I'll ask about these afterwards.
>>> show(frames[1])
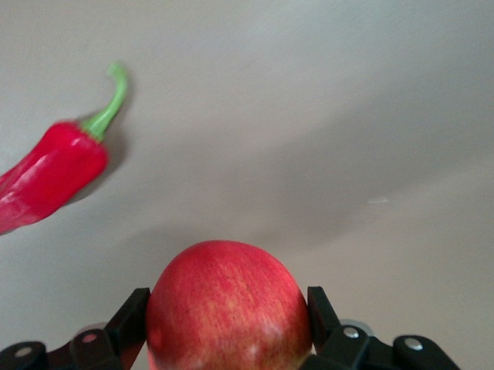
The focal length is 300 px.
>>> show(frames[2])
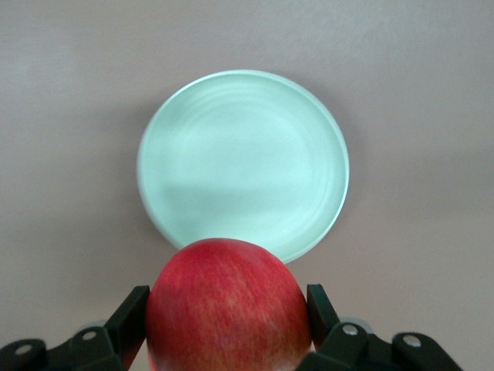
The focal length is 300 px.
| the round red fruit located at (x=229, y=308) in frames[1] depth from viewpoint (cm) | 11.5 |
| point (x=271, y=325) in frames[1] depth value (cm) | 11.5 |
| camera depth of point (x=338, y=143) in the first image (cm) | 23.2 |
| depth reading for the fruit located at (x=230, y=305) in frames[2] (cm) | 11.1 |
